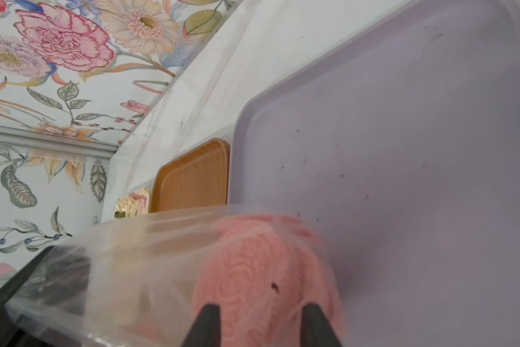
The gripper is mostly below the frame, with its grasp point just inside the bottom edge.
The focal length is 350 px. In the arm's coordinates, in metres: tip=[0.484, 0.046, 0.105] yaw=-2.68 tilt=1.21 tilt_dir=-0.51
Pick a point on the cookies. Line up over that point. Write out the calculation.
Cookies: at (249, 291)
Spot straight below the gripper: (270, 329)
Error right in the image ≈ -0.007 m
Error up in the image ≈ 0.009 m
Image right, in the arm's axes = (cos(yaw), sin(yaw)) = (cos(-2.68), sin(-2.68)) = (-0.895, -0.445)
Image up, in the arm's axes = (-sin(yaw), cos(yaw)) = (0.445, -0.895)
Move = error right * image right + error up * image up = -0.007 * (-0.895, -0.445) + 0.009 * (0.445, -0.895) = (0.010, -0.005) m
New position = tip + move = (0.484, 0.046) + (0.010, -0.005) = (0.494, 0.041) m
Length of the move = sqrt(0.010^2 + (-0.005)^2) = 0.011 m
Lined up before the move (within 0.02 m)? 0.011 < 0.02, so yes
